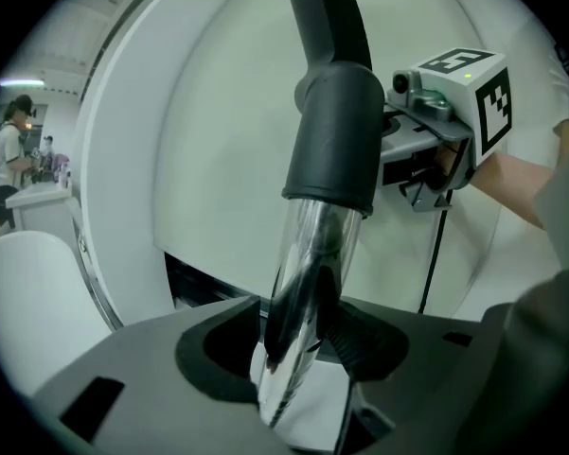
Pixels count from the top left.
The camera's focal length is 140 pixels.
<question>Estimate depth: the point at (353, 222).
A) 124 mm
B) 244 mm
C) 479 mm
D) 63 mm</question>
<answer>D</answer>
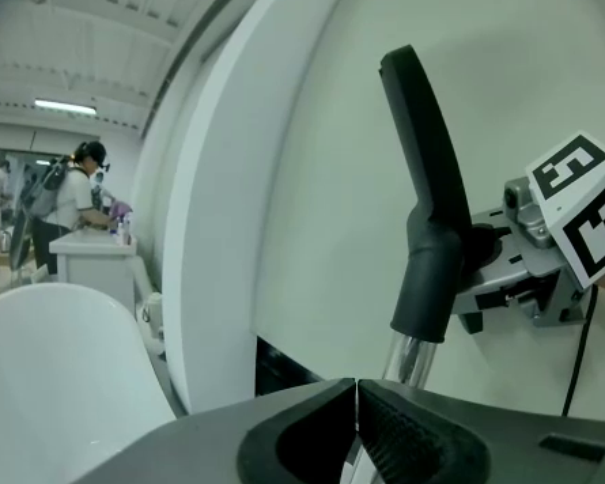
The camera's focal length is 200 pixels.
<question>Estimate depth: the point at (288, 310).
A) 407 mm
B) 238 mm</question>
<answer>A</answer>
